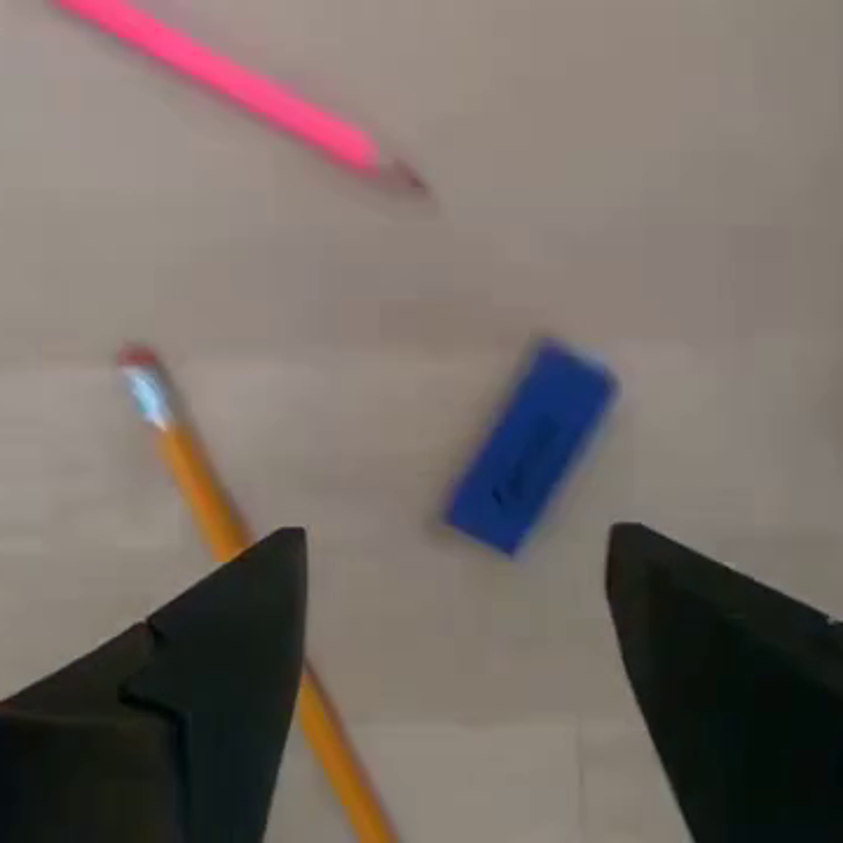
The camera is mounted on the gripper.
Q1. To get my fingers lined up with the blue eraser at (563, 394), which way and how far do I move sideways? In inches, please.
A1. 1.3 right

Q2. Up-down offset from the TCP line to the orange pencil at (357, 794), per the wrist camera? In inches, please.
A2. 4.1 down

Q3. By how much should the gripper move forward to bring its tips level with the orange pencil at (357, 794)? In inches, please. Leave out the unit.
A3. 2.1

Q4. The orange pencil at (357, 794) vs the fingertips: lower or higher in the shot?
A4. lower

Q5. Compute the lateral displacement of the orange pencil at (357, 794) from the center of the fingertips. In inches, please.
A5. 0.7 left

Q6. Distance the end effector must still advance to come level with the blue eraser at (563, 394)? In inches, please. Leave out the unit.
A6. 2.9

